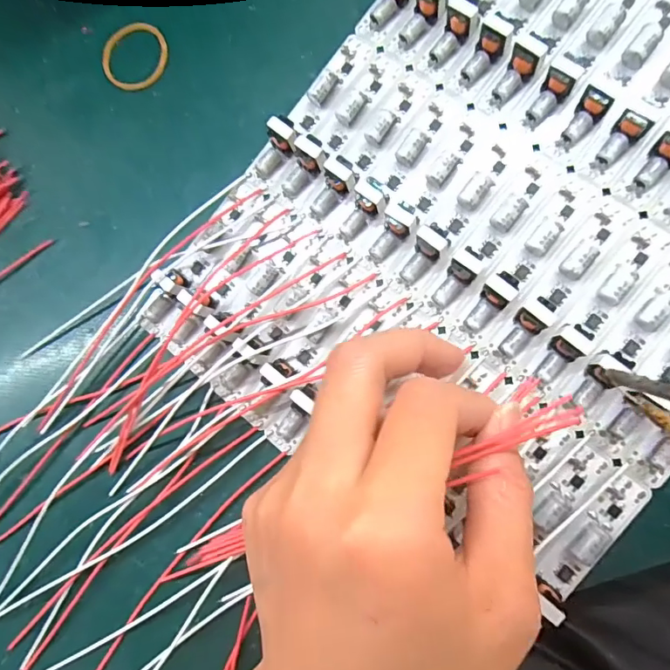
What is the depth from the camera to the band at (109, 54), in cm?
21.6
